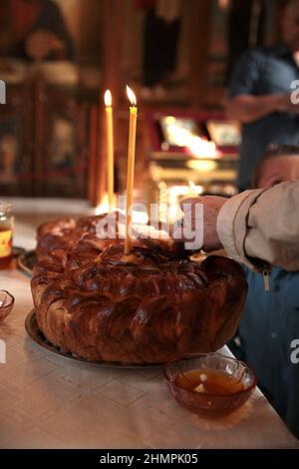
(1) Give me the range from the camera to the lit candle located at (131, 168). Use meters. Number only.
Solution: 1.26
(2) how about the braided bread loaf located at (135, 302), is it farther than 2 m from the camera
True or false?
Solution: False.
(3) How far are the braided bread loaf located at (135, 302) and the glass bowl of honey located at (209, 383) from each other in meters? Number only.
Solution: 0.15
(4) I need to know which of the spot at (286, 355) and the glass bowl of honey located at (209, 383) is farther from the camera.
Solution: spot at (286, 355)
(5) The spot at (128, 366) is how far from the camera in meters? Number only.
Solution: 1.22
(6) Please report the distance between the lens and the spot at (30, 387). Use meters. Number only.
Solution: 1.19
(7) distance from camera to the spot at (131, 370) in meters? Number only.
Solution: 1.24
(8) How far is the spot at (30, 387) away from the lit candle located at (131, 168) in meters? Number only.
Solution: 0.34
